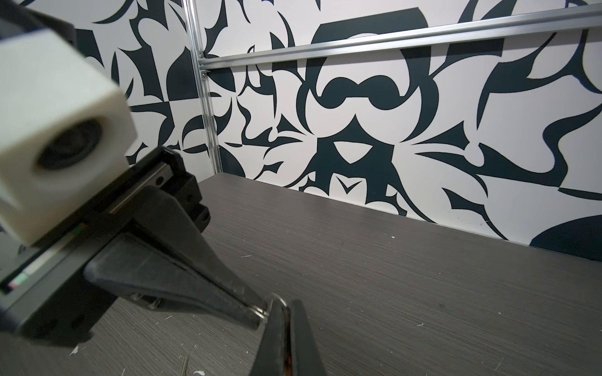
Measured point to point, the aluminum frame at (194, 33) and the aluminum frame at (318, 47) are 18.8 in apart.
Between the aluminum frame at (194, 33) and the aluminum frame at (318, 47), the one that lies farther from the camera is the aluminum frame at (194, 33).
